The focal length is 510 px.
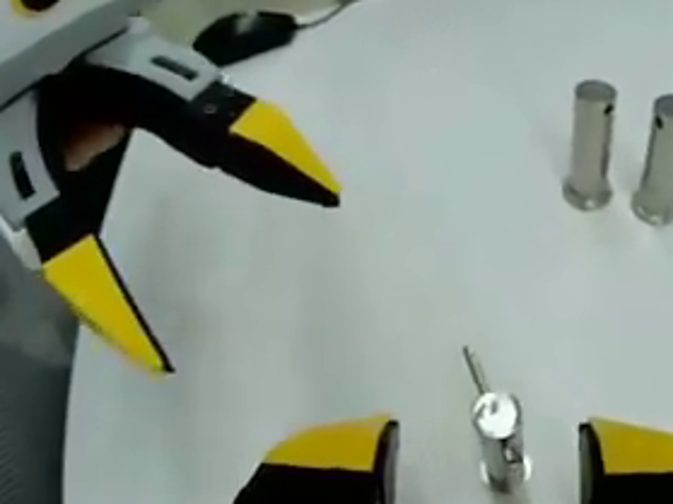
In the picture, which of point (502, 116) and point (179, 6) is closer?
point (502, 116)

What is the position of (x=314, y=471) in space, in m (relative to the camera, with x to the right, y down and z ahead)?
(-0.006, 0.043, 0.095)

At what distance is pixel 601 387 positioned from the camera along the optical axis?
0.579 feet

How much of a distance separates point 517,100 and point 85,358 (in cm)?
31.1

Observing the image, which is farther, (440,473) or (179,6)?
(179,6)

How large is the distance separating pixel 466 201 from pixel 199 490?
0.639 ft

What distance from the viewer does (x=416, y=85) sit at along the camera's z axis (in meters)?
0.347

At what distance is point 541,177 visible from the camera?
0.843 ft

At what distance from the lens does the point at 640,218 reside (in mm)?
219

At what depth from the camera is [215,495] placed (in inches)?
7.74

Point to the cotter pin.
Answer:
[476, 379]

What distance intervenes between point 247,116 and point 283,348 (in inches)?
4.23

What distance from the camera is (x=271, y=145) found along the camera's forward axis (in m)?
0.176

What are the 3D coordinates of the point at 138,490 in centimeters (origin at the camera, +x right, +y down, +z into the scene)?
(-9.7, 10.9, 20.6)

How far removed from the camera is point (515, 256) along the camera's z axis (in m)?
0.230

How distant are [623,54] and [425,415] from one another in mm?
299

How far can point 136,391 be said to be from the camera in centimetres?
24.2

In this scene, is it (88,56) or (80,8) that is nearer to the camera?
(80,8)
